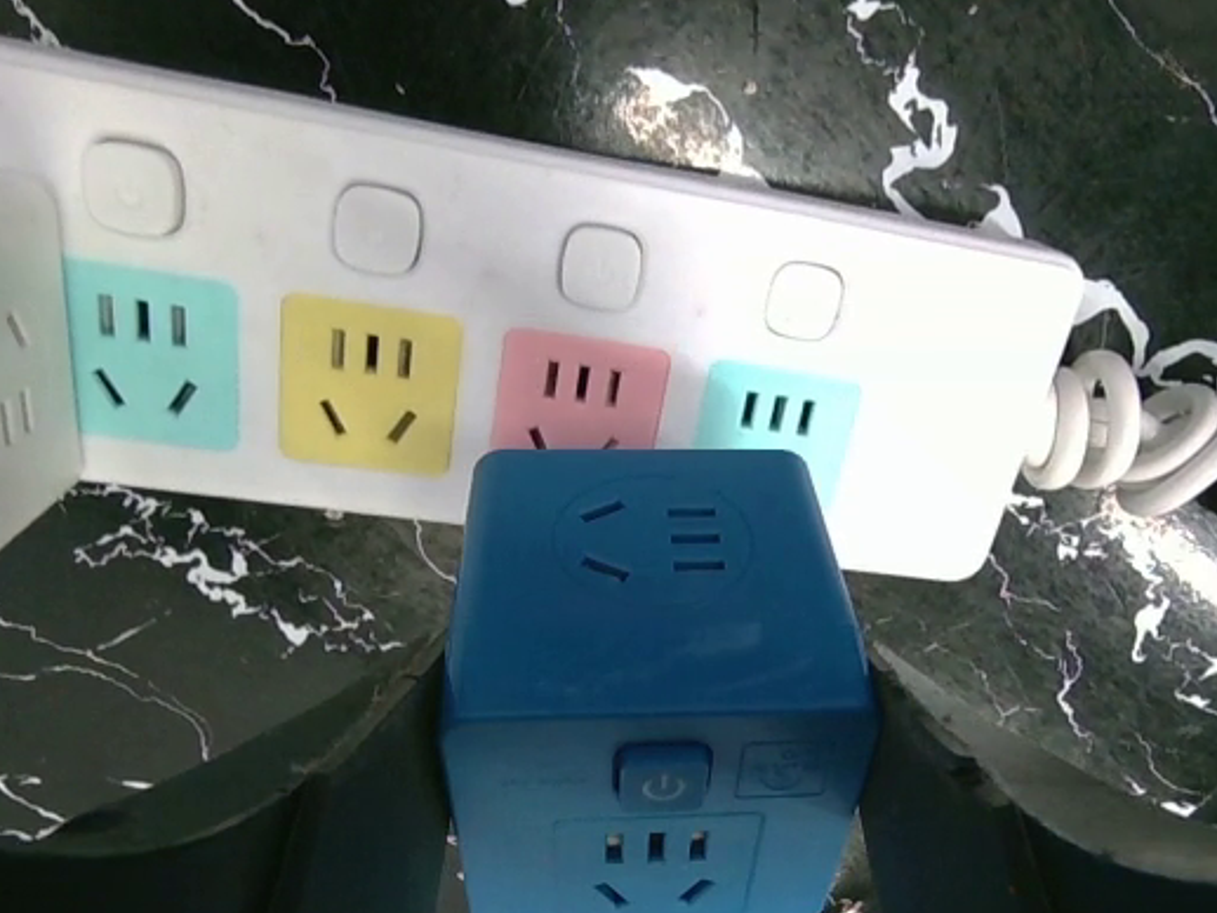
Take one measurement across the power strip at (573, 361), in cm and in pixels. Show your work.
True size ≈ 19.6 cm
Edges: (67, 263), (1021, 448)
Size in pixels = √((1021 − 67)² + (448 − 263)²) = 972 px
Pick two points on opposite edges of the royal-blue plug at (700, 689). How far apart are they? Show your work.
True size ≈ 5.6 cm
Edges: (447, 695), (870, 685)
Size in pixels = √((870 − 447)² + (695 − 685)²) = 423 px
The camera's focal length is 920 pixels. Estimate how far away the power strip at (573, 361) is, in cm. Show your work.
Distance from the camera = focal length × true size / size in pixels = 920 × 19.6 / 972 = 18.6 cm
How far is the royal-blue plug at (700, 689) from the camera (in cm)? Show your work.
Distance from the camera = focal length × true size / size in pixels = 920 × 5.6 / 423 = 12.2 cm
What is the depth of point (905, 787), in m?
0.12
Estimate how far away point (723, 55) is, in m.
0.19
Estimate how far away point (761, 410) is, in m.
0.20
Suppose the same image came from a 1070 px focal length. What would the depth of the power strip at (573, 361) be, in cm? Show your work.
Distance from the camera = focal length × true size / size in pixels = 1070 × 19.6 / 972 = 21.6 cm
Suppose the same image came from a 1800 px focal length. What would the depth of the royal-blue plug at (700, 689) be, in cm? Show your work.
Distance from the camera = focal length × true size / size in pixels = 1800 × 5.6 / 423 = 23.8 cm
